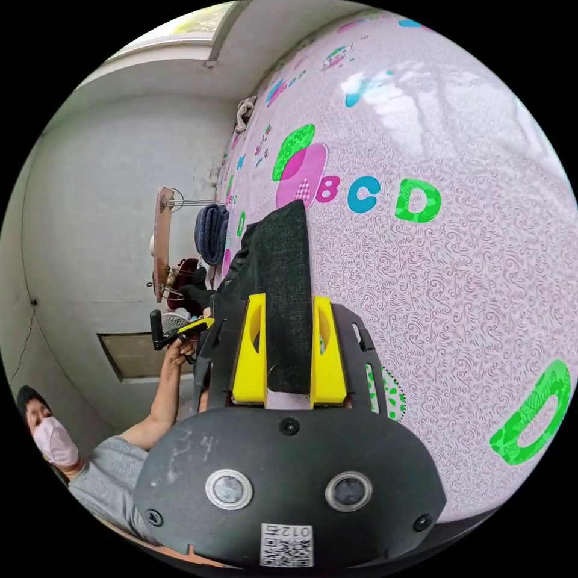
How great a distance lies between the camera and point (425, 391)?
9.0cm

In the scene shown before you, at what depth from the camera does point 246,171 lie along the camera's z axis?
48.2cm

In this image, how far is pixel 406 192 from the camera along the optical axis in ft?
0.34

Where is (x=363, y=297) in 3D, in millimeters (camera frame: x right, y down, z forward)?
(66, 2, 145)

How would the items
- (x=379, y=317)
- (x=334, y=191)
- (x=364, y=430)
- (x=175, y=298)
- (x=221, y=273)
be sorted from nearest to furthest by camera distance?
(x=364, y=430), (x=379, y=317), (x=334, y=191), (x=221, y=273), (x=175, y=298)

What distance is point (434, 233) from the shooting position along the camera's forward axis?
0.295 ft

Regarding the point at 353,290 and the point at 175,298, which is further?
the point at 175,298

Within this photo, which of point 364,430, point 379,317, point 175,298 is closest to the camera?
point 364,430

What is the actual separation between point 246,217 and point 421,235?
44.0 centimetres

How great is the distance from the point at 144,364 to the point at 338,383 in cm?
248.1

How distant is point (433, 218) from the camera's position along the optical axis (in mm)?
89

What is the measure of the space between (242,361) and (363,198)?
0.17 meters

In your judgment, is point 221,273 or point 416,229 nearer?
point 416,229

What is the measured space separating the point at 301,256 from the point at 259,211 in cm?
22.9

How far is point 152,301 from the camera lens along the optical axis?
1.28 m

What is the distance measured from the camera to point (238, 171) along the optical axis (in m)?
0.59

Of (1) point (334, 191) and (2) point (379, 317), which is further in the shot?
(1) point (334, 191)

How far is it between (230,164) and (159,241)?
23.75 inches

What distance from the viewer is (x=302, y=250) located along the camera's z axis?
0.20 metres

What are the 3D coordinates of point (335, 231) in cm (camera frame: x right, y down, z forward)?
(4.9, -6.9, 17.2)

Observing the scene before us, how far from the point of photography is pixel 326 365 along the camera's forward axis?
0.07m

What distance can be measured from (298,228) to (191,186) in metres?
1.40

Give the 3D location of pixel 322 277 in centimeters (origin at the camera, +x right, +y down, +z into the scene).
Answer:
(3.7, -2.1, 19.0)
